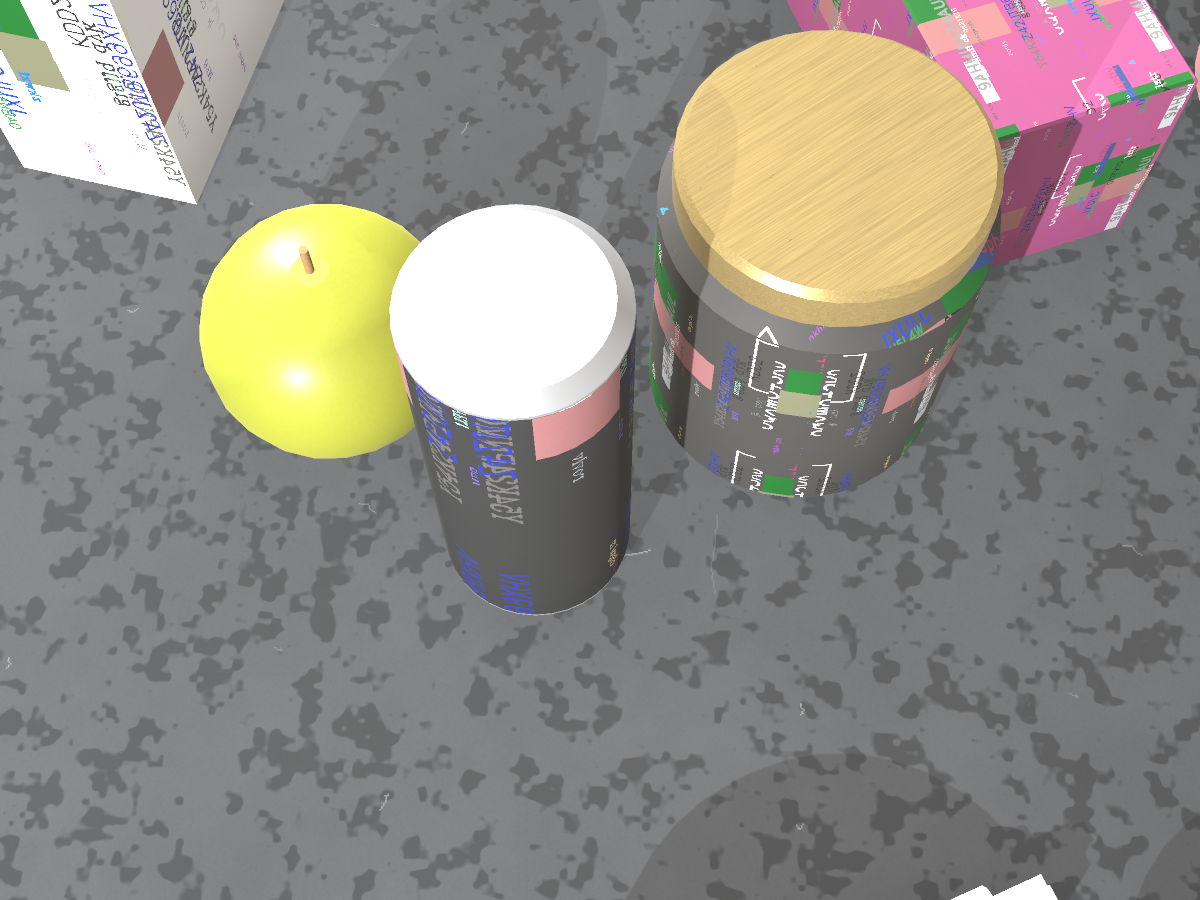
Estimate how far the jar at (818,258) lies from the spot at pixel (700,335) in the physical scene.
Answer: Looks like 4.4 cm.
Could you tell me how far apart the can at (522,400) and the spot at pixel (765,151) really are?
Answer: It comes to 9.6 cm.
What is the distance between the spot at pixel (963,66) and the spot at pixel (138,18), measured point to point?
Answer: They're about 22.9 cm apart.
